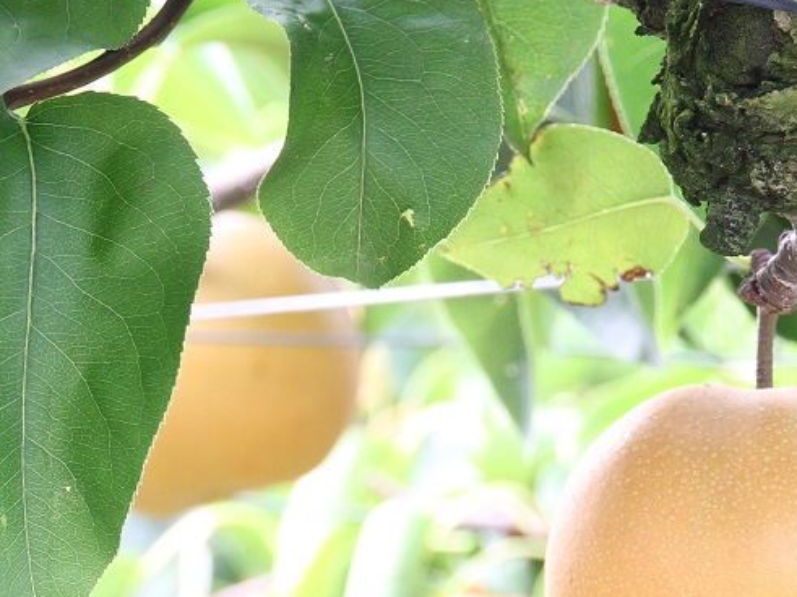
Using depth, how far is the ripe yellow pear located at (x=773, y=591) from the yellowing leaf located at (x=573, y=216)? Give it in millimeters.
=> 123 mm
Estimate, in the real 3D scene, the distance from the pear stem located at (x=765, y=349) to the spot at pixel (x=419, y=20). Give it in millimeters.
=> 102 mm
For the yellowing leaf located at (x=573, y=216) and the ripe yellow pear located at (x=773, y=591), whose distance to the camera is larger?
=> the yellowing leaf
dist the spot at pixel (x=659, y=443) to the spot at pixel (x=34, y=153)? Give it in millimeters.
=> 134 mm
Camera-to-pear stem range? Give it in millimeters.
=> 500 mm
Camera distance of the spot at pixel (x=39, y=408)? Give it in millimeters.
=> 444 mm
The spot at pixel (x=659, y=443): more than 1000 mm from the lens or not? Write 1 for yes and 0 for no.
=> 0
